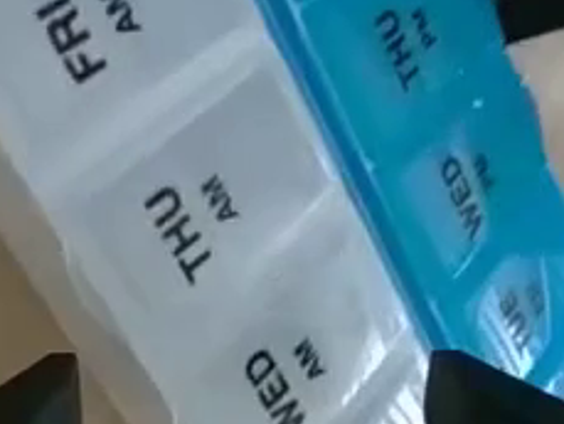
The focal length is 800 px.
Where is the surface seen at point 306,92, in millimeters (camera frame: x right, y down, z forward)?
(3, -19, 133)

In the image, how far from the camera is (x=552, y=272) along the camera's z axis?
17.2 cm

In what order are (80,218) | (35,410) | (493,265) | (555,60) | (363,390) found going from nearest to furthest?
(35,410) → (80,218) → (363,390) → (493,265) → (555,60)

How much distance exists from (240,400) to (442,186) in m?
0.057

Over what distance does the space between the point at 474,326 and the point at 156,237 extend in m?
0.070

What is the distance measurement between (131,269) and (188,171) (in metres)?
0.017

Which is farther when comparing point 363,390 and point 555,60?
point 555,60

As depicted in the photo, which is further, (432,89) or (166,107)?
(432,89)

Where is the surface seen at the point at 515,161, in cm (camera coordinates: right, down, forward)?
(4.6, -1.0, 16.7)

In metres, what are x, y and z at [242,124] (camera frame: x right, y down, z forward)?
(-0.007, -0.013, 0.124)

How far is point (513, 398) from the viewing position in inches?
3.59

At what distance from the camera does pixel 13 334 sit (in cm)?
12.3

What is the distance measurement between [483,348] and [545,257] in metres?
0.028

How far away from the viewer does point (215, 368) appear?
11.9cm

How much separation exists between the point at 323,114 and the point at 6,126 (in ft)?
0.180

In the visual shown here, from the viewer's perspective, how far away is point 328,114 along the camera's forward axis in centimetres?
13.5

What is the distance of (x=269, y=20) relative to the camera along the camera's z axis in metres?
0.128

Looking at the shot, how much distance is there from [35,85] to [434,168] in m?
0.077

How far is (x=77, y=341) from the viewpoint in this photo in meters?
0.116

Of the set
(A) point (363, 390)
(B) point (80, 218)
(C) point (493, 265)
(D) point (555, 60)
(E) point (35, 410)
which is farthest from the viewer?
(D) point (555, 60)

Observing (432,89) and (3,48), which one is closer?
(3,48)

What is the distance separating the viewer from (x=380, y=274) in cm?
14.2

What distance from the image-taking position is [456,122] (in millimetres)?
155
